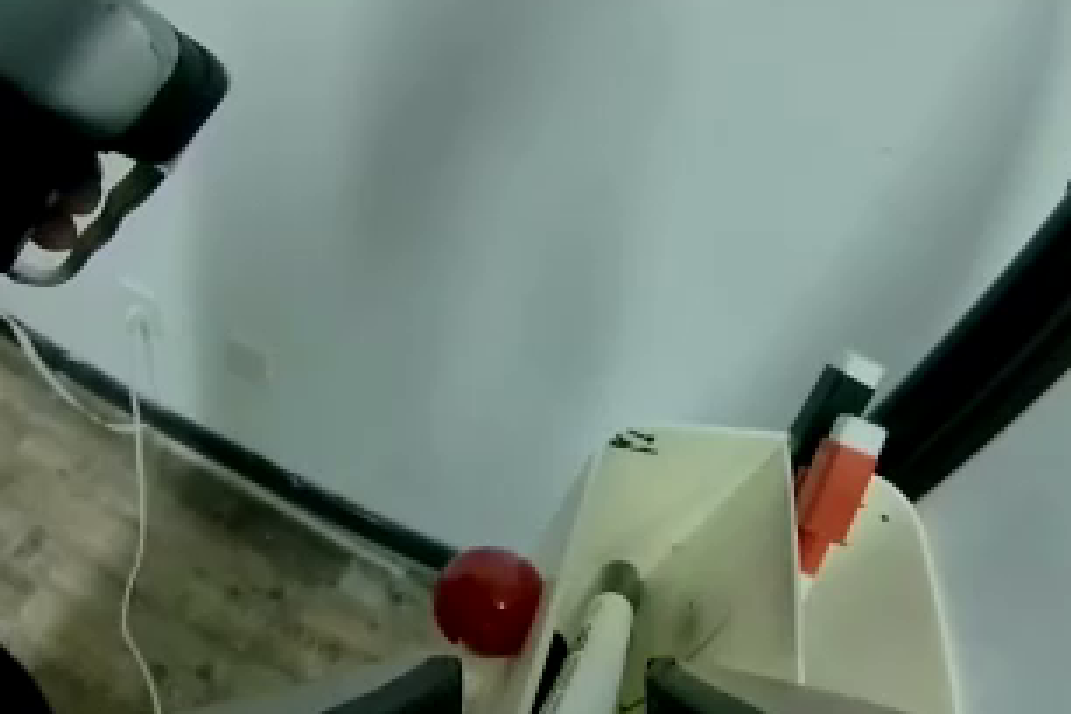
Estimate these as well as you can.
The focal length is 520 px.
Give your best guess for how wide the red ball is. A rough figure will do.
1 in
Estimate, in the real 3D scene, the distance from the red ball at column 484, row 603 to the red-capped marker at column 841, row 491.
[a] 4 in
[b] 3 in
a
